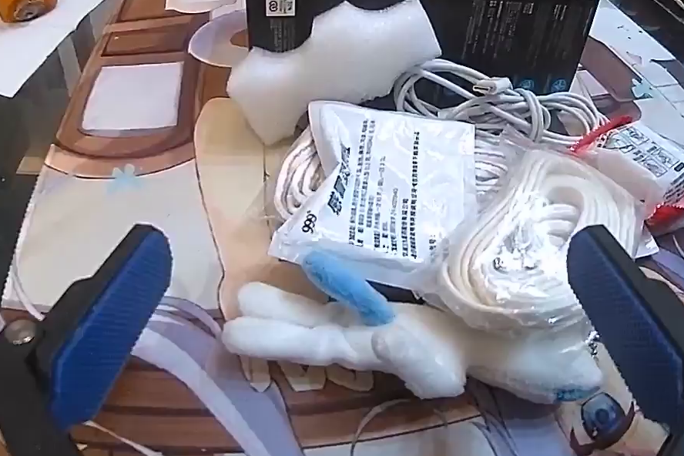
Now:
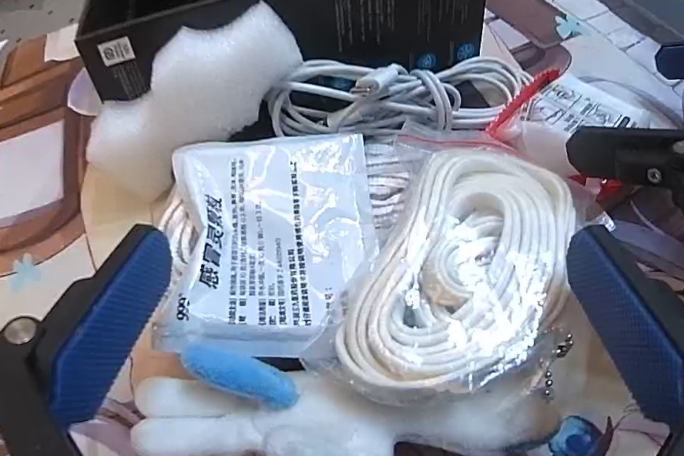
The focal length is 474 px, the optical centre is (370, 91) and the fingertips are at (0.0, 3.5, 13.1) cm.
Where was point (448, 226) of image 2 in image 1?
[539, 204]
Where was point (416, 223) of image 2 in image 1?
[515, 196]
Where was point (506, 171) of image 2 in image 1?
[587, 176]
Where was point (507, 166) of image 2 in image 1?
[588, 172]
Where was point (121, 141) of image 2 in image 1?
[266, 82]
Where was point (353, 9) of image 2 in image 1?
[482, 24]
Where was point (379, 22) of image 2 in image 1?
[499, 41]
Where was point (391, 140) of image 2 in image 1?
[491, 139]
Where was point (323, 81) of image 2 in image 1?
[448, 76]
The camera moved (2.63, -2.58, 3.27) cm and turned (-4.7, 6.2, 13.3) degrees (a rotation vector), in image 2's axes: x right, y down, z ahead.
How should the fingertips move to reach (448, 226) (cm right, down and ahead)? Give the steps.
In image 1: (539, 204)
Lens distortion: small
Corrected for the turn = (539, 204) rotated by (4.7, -6.2, -13.3) degrees = (498, 127)
Shift in y = 127 − 226 = -99 px
Pixels from centre = 127 − 91 = 36 px
Depth = (focal length × move down − pixels from centre × move ahead) / shift = (474 × (-2.58) − 36 × 3.27) / (-99) = (-1222.92 − 117.72) / (-99) = -1340.64 / (-99) = 13.5 cm
Right of the camera ≈ 2.3 cm
Down from the camera ≈ 4.0 cm
From the fingertips = (right, down, depth) − fingertips = (2.3, 4.0, 13.5) − (0.0, 3.5, 13.1) = (2.3, 0.5, 0.4) cm
Between the fingers? maybe
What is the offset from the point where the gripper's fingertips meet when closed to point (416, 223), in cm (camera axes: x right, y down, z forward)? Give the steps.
In image 1: (515, 196)
Lens distortion: small
Corrected for the turn = (515, 196) rotated by (4.7, -6.2, -13.3) degrees = (474, 125)
Shift in y = 125 − 223 = -98 px
Pixels from centre = 125 − 91 = 34 px
Depth = (focal length × move down − pixels from centre × move ahead) / shift = (474 × (-2.58) − 34 × 3.27) / (-98) = (-1222.92 − 111.18) / (-98) = -1334.1 / (-98) = 13.6 cm
Right of the camera = (x − centre x) × depth / focal length = (416 − 370) × 13.6 / 474 = 1.3 cm
Down from the camera = (y − centre y) × depth / focal length = (223 − 91) × 13.6 / 474 = 3.8 cm
From the fingertips = (right, down, depth) − fingertips = (1.3, 3.8, 13.6) − (0.0, 3.5, 13.1) = (1.3, 0.3, 0.5) cm
Between the fingers? yes
